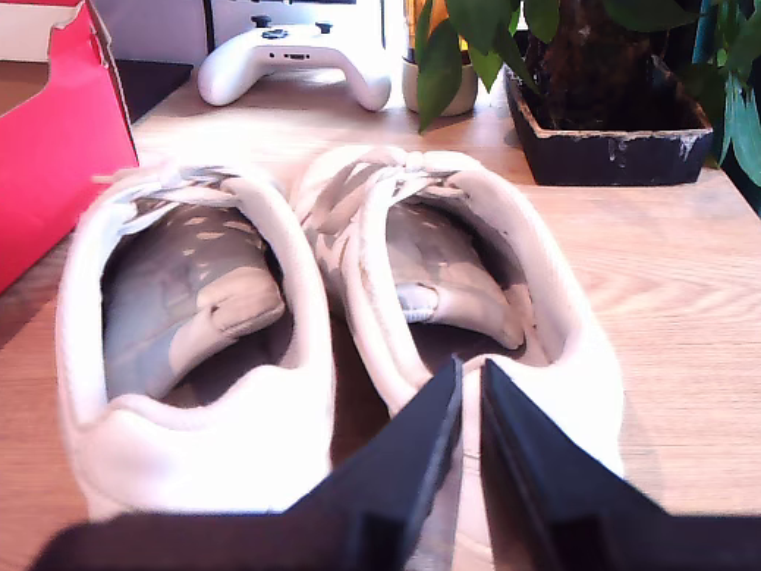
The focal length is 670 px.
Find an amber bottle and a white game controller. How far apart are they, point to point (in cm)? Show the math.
Amber bottle: at (421, 0), depth: about 49.2 cm
White game controller: at (296, 66), depth: about 56.9 cm
Difference across the image: about 11.4 cm
Depth difference = 56.9 - 49.2 = 7.7 cm
Distance = sqrt(difference across the image^2 + depth difference^2) = sqrt(11.4^2 + 7.7^2) = 13.8 cm
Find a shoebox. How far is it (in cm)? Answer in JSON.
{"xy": [49, 132], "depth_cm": 36.1}
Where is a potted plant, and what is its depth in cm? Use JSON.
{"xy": [613, 104], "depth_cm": 50.3}
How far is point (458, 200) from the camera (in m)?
0.282
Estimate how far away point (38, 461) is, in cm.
26.1
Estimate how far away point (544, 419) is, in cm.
10.3
